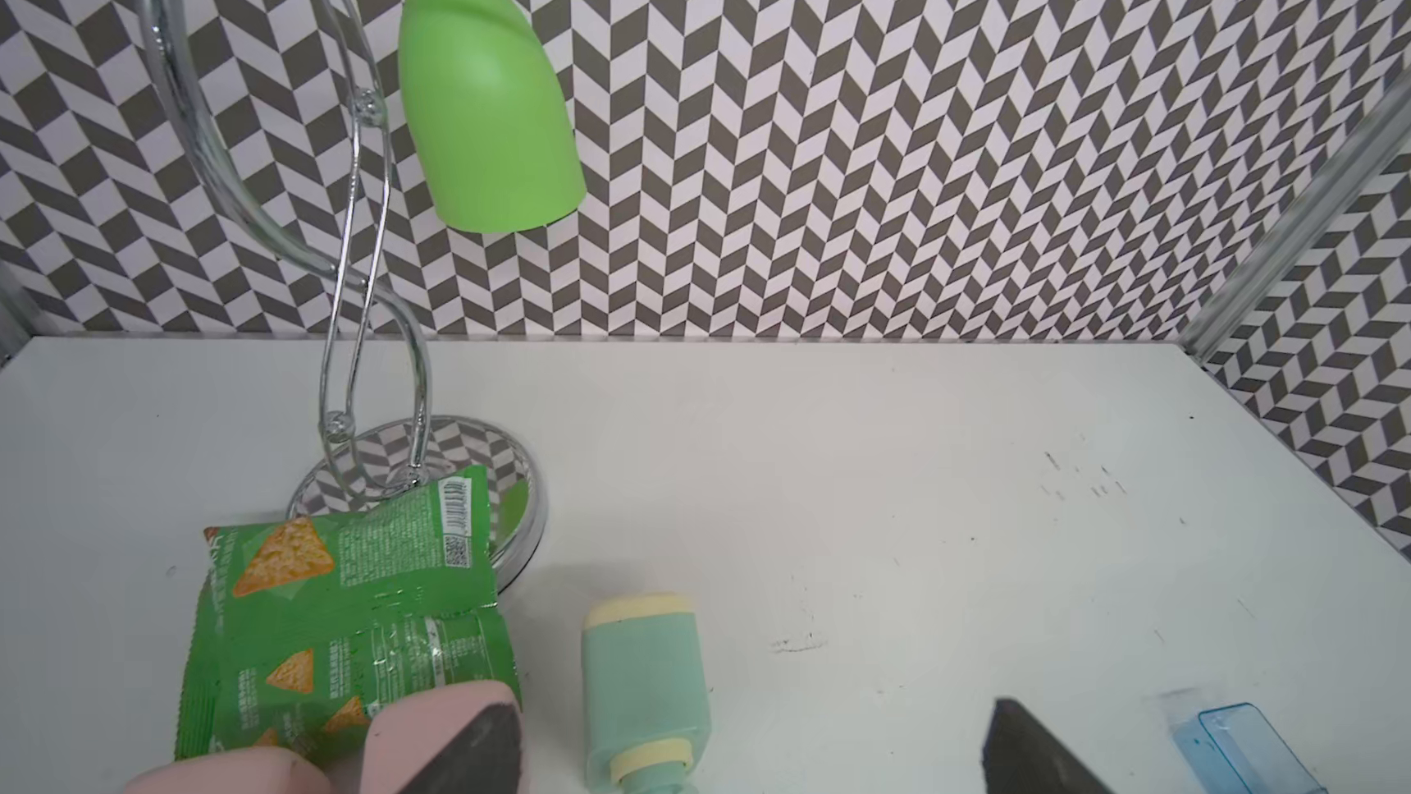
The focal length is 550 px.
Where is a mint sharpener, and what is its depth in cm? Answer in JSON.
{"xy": [643, 684], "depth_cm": 24.2}
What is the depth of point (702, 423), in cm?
48.0
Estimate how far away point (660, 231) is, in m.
0.471
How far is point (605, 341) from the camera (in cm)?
52.9
